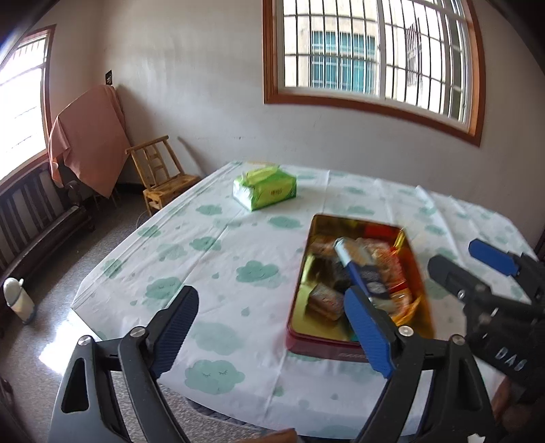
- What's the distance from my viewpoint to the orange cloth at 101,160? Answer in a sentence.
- The distance between the lens and the orange cloth at 101,160 is 1422 mm.
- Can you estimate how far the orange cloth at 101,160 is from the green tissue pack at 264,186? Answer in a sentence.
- Measured in 3D, the distance from the green tissue pack at 264,186 to the orange cloth at 101,160 is 1951 mm.
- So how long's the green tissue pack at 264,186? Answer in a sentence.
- Tip to tip, the green tissue pack at 264,186 measures about 159 mm.
